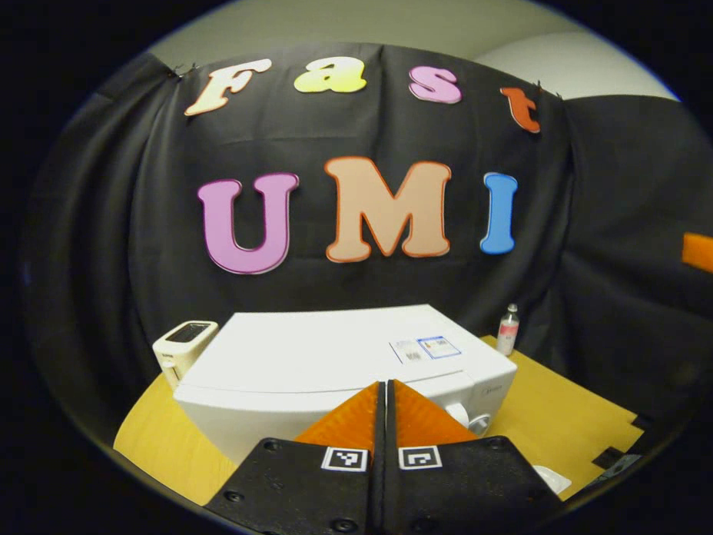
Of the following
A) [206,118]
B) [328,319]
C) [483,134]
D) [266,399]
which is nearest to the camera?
[266,399]

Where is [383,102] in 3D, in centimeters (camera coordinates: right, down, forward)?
(6.6, -56.7, 58.3)

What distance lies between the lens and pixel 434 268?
661mm

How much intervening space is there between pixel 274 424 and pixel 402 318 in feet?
0.907

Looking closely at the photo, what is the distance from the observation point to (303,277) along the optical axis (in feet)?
2.009

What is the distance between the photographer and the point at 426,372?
9.03 inches

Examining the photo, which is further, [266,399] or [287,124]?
[287,124]

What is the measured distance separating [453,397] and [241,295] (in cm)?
57.5

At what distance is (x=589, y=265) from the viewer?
654 mm

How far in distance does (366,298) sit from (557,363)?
0.939 metres

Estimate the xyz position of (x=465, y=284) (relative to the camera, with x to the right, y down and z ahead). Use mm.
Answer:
(330, 59, 688)

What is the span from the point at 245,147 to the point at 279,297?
0.476 meters

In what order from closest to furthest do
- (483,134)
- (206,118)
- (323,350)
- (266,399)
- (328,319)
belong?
(266,399), (323,350), (328,319), (206,118), (483,134)

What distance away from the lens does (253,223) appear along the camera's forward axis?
0.587 m

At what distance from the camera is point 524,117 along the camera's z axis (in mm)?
637

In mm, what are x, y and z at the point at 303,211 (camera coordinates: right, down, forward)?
(-133, -160, 591)

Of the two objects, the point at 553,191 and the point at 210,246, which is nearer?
the point at 210,246

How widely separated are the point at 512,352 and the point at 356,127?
86.5cm

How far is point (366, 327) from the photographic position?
36.1 cm

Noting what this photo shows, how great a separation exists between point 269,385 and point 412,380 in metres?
0.144

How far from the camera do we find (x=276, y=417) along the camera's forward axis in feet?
0.562

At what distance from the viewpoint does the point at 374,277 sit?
63.6cm
